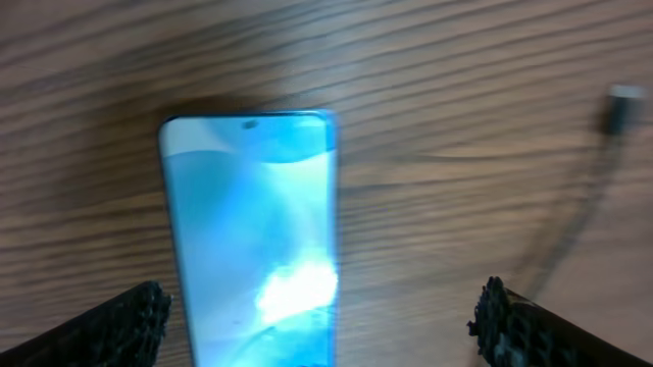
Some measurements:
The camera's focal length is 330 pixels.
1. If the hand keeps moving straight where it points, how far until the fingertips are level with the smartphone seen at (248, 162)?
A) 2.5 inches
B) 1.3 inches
A) 2.5 inches
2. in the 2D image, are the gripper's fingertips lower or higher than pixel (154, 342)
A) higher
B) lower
A) higher
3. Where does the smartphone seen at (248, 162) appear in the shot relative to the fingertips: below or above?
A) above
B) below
A) above
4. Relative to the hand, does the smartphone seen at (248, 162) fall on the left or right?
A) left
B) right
A) left
